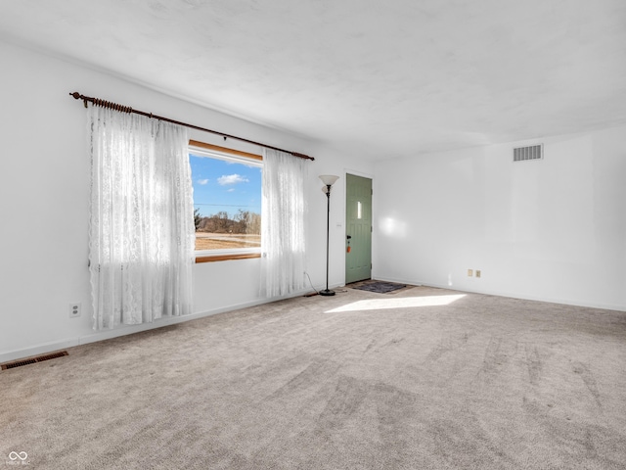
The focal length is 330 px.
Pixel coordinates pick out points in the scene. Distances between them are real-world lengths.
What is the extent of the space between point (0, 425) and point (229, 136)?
345cm

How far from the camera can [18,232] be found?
2742 millimetres

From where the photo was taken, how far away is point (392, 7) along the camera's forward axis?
2195 mm

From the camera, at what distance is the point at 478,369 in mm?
2646

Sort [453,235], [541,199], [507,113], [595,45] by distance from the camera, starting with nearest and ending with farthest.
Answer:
[595,45], [507,113], [541,199], [453,235]

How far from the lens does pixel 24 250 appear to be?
2.78m

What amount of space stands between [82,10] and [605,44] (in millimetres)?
3870

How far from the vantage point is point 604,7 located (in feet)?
7.07

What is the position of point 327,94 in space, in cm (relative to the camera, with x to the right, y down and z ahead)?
(16, -153, 364)

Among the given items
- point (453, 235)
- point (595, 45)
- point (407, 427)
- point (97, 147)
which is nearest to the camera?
point (407, 427)

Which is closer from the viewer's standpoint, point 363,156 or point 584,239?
point 584,239

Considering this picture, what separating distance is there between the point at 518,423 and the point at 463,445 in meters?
0.45

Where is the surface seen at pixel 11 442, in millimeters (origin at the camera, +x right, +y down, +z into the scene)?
(-1549, 1062, 1710)

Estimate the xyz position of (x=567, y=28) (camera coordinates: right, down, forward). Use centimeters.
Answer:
(183, -148, 239)

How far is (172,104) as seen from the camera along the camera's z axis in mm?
3752

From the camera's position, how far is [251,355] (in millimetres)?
2896

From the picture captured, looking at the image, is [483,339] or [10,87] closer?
[10,87]

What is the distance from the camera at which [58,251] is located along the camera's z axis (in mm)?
2951

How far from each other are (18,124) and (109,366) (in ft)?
6.93

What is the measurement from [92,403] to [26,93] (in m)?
2.55

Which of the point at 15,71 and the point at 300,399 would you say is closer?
the point at 300,399

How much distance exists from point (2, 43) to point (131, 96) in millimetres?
977

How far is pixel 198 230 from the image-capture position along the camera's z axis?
4.34 metres
